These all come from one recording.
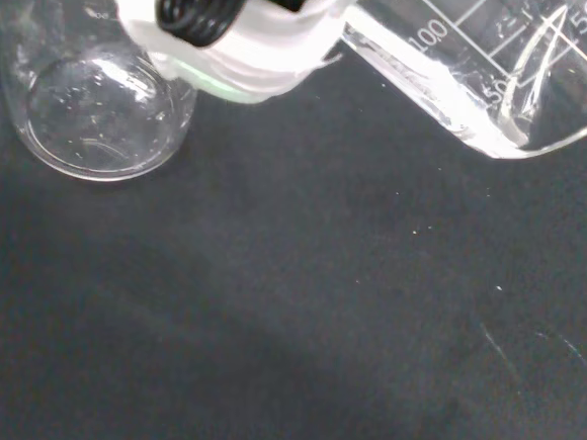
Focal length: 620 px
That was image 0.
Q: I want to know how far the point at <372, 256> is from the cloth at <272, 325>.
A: Approximately 5.1 cm
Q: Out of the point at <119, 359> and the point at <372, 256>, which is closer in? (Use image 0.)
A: The point at <119, 359>
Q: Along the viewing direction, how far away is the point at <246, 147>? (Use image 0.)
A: Approximately 25.0 cm
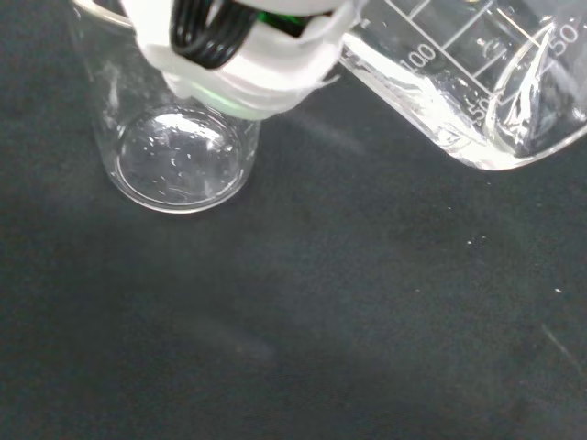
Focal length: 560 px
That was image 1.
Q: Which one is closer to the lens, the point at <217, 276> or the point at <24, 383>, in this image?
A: The point at <24, 383>
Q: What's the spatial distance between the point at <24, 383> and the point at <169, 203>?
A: Approximately 8.4 cm
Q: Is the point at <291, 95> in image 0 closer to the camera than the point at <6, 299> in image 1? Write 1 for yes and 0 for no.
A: 0
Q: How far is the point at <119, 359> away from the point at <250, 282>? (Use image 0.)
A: Approximately 5.2 cm
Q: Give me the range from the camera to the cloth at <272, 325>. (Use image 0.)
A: Approximately 22.3 cm
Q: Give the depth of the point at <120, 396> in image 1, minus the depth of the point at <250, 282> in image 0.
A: -3.4 cm
